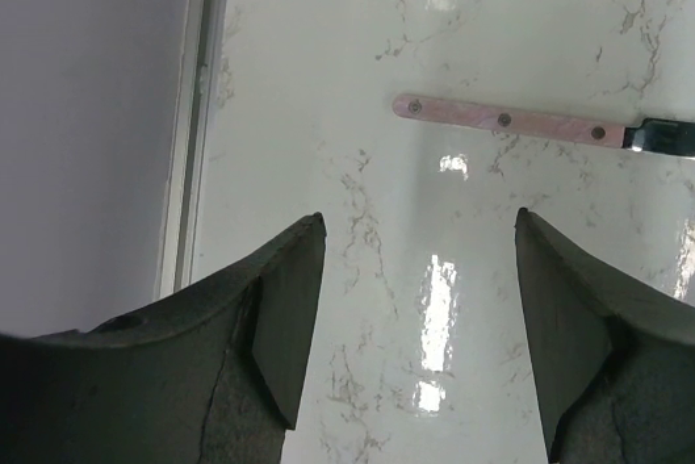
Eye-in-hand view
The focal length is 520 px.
### Which way should I jog the tool to line it up with the pale pink handle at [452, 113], left or right?
right

### Along the approach vector, what's the offset from the TCP to the pale pink handle? (Unit: cm)
10.6

